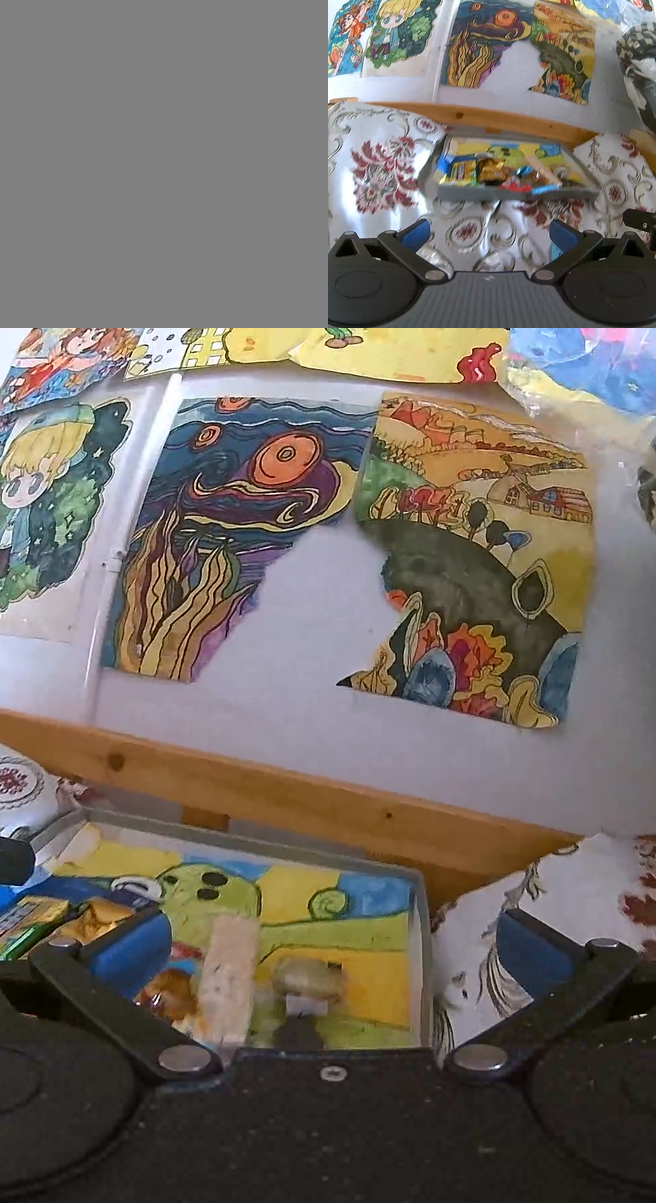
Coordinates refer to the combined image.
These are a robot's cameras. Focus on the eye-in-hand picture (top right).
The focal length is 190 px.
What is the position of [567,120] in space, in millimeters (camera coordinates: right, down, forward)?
(278, -163, 636)

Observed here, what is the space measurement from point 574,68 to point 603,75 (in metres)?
0.138

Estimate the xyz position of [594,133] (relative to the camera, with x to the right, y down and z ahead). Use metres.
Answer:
(0.361, -0.112, 0.583)

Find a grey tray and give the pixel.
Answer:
(513, 193)

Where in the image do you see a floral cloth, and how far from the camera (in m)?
(370,177), 0.288 m

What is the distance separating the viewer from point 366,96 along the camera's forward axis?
536 mm

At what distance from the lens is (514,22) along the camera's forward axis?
505 millimetres

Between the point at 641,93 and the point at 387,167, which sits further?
the point at 641,93

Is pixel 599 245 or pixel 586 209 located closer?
pixel 599 245

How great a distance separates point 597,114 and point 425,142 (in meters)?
0.625

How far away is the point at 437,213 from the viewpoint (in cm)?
32.5

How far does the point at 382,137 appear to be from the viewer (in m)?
0.348

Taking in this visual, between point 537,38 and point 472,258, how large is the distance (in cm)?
66.3

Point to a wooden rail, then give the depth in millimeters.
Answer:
(488, 119), 548 millimeters

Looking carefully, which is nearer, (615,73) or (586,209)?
(586,209)

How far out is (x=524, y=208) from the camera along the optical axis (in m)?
0.339

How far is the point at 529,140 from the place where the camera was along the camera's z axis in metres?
0.572

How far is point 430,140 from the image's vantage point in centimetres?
42.9

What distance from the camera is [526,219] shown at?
12.45 inches

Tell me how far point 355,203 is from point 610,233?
1.574ft
